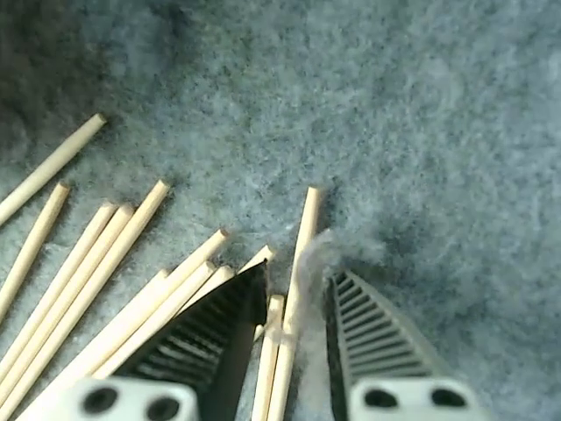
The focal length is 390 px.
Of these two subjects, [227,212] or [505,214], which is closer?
[505,214]

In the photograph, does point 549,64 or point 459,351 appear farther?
point 459,351

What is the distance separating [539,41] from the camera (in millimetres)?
99

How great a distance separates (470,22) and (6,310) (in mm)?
202

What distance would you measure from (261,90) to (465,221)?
71mm

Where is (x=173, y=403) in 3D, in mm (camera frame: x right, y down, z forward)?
(-20, 36, 74)

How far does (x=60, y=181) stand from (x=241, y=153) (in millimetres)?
73

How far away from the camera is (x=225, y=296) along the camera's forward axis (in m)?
0.111

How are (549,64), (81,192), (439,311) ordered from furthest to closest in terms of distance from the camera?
1. (81,192)
2. (439,311)
3. (549,64)

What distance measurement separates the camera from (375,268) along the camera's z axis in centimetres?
12.4

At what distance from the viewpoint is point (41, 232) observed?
0.501 ft

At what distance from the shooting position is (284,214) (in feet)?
0.420

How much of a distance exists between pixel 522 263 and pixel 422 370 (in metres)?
0.053

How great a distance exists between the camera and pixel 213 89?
0.125m

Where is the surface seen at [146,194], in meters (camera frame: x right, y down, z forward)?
(-0.047, -0.006, 0.140)

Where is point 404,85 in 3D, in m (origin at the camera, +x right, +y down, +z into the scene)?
(0.034, -0.035, 0.110)

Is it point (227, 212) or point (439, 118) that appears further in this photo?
point (227, 212)

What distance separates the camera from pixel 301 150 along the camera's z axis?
12.2cm

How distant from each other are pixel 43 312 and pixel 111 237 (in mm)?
52

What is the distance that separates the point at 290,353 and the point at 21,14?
0.150m

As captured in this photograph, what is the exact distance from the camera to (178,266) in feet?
0.469

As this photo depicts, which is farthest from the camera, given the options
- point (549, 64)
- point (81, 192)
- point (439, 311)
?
point (81, 192)

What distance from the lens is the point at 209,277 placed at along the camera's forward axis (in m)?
0.137
